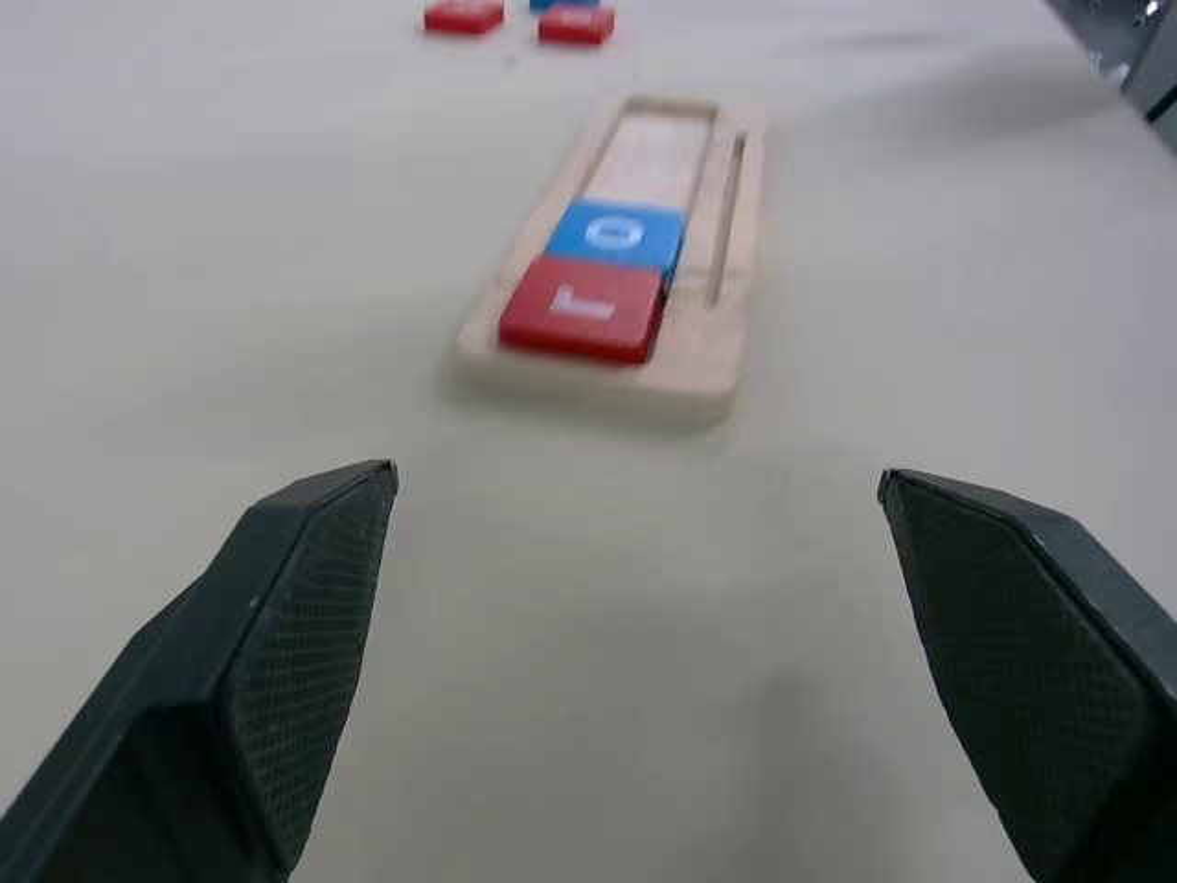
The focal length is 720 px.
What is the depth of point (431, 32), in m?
0.370
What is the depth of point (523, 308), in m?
0.171
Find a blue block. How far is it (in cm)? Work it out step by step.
Location: (622, 234)
Edges: (562, 221), (679, 247)
Size in the image = √((679 - 562)² + (247 - 221)²) = 120 px
Real size ≈ 3.4 cm
Depth = focal length × real size / size in the image = 720 × 3.4 / 120 = 20.4 cm
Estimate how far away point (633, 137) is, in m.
0.270
